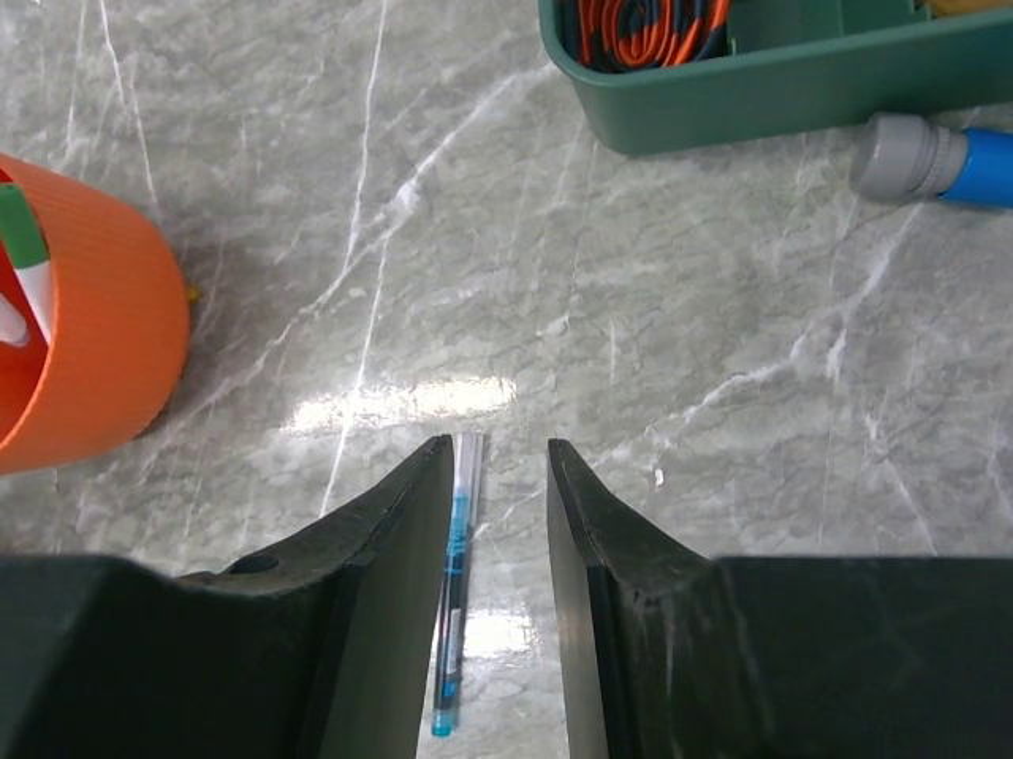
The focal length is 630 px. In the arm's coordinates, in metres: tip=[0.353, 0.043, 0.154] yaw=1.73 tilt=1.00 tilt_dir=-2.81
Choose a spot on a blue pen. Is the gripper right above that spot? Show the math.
Blue pen: at (466, 441)
Going straight down, the gripper lands at: (586, 446)
Gap right in the picture ≈ -0.058 m
Gap up in the picture ≈ 0.001 m
Picture right, in the arm's axes = (cos(yaw), sin(yaw)) = (cos(1.73), sin(1.73)) = (-0.159, 0.987)
Picture up, in the arm's axes = (-sin(yaw), cos(yaw)) = (-0.987, -0.159)
Move = gap right * picture right + gap up * picture up = -0.058 * (-0.159, 0.987) + 0.001 * (-0.987, -0.159) = (0.008, -0.057) m
Target = tip + move = (0.353, 0.043) + (0.008, -0.057) = (0.361, -0.014) m
Distance to move = sqrt(0.008^2 + (-0.057)^2) = 0.058 m
Lined up (within 0.02 m)? 0.058 >= 0.02, so no
